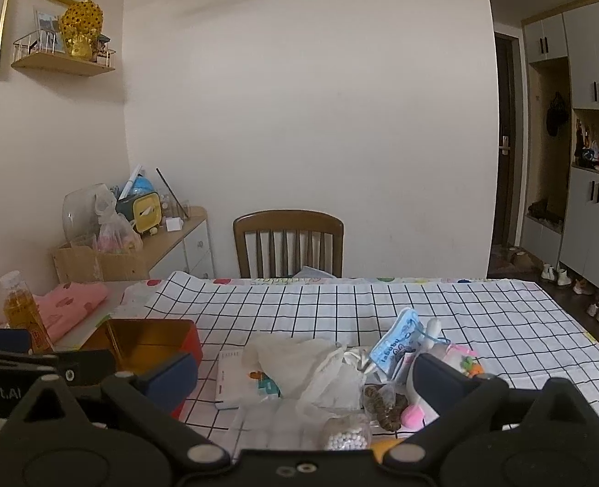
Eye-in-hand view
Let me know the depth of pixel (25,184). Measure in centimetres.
~74.2 cm
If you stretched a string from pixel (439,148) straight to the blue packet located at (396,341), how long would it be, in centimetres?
~112.9 cm
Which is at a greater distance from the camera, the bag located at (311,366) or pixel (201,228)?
pixel (201,228)
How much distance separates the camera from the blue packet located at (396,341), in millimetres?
~436 mm
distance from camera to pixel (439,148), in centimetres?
~131.9 cm
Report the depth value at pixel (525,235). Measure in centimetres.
~272.3 cm
